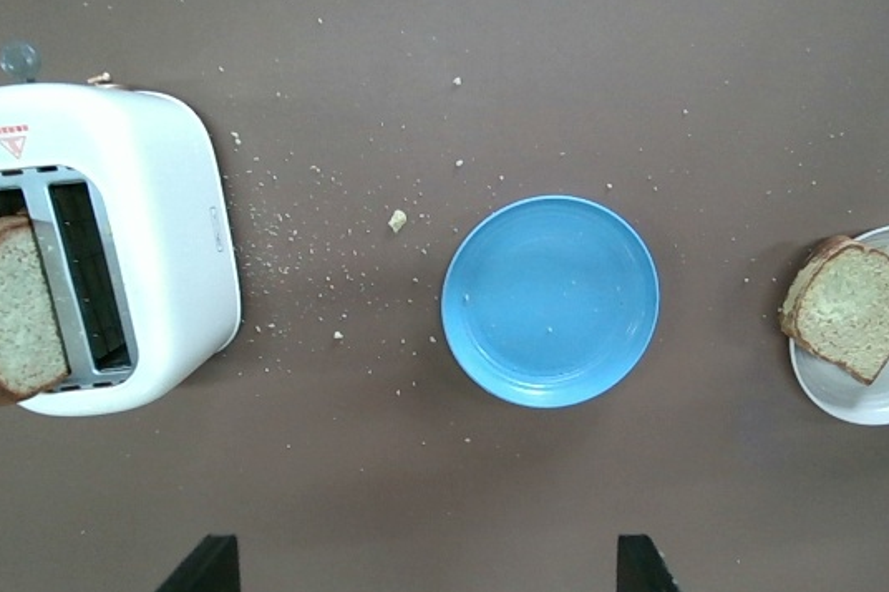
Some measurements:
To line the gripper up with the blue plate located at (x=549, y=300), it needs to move 8.2 cm right.
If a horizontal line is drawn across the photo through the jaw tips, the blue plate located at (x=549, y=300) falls above it.
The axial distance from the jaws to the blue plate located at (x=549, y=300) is 43.8 cm.
